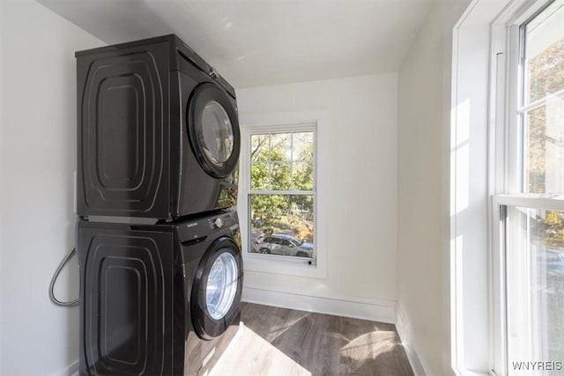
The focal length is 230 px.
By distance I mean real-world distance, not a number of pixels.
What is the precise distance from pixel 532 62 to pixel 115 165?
75.0 inches

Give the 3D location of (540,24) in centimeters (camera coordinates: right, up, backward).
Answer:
(93, 59, -83)

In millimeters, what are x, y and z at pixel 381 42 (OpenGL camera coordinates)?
(716, 1050, -1665)

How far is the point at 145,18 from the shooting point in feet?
4.67

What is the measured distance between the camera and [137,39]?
1668 millimetres

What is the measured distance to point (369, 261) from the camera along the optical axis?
7.14ft

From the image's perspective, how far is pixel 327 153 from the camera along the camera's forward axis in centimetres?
226

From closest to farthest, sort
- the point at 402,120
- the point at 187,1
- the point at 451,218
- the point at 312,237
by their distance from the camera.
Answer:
the point at 451,218, the point at 187,1, the point at 402,120, the point at 312,237

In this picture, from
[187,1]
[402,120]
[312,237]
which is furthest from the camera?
[312,237]

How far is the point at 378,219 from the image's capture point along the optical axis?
7.08 ft

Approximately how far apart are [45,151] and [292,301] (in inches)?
88.9

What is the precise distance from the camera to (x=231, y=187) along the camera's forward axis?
1.60 m

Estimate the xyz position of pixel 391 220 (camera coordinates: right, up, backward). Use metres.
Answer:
(1.01, -0.30, -2.13)

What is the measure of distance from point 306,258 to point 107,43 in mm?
2510

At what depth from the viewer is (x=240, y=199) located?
258cm

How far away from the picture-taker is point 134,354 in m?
1.21

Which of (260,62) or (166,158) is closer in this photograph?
(166,158)

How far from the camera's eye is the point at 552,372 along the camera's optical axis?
0.76 metres

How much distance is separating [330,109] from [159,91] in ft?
5.13

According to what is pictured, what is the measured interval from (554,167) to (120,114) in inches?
73.1

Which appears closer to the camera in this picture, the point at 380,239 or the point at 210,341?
the point at 210,341

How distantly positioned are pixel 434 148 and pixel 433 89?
340mm
